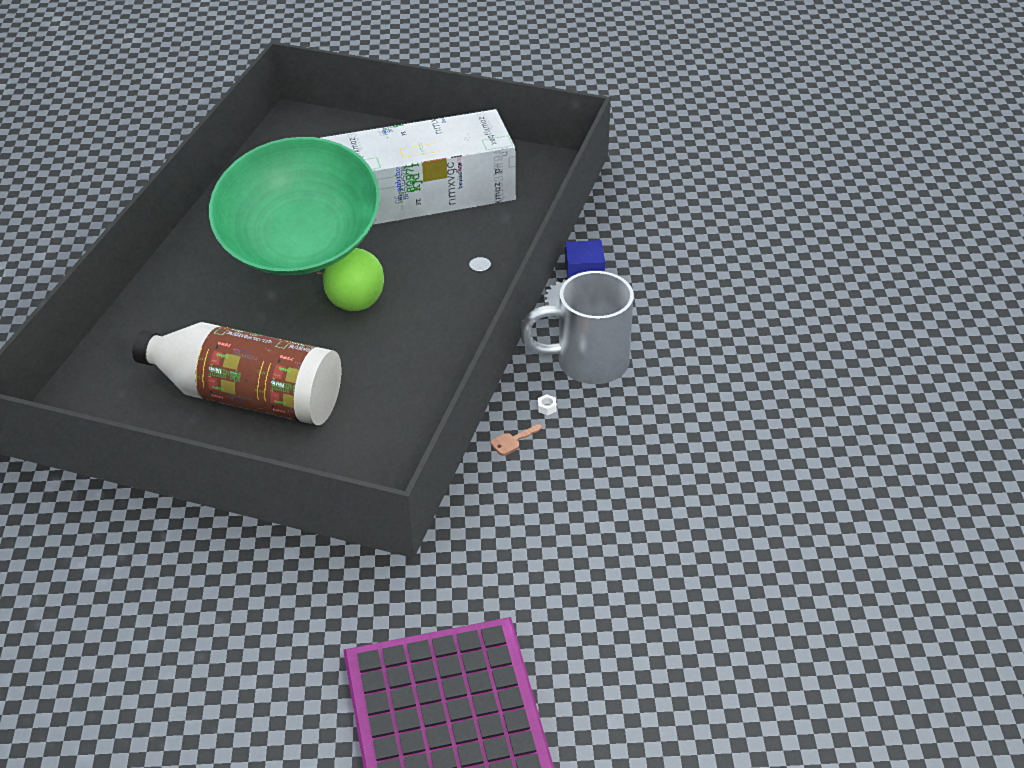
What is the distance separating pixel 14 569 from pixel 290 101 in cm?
70.6

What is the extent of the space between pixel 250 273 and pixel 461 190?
0.235m

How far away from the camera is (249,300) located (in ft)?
4.464

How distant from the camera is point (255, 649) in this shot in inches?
41.89

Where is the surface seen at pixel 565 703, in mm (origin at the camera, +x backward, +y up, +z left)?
(-1026, -236, -40)

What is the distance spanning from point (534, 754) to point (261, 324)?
543 millimetres

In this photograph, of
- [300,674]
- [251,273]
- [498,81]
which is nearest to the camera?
[300,674]

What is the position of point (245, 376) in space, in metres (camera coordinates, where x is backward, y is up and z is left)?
(-1.202, 0.006, 0.231)

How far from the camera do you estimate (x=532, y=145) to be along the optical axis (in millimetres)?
1550

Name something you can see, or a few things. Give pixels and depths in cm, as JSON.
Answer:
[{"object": "bowl", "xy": [294, 205], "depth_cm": 135.9}, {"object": "box", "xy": [438, 164], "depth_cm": 141.8}]

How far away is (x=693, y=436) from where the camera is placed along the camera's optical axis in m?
1.223

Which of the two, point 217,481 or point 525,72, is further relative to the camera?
point 525,72

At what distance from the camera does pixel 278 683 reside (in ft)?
3.416

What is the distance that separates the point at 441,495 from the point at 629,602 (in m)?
0.186

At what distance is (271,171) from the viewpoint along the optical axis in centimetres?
135.8

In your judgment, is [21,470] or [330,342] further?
[330,342]

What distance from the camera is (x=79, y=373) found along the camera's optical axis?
50.67 inches

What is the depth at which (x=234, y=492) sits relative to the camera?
114.5cm
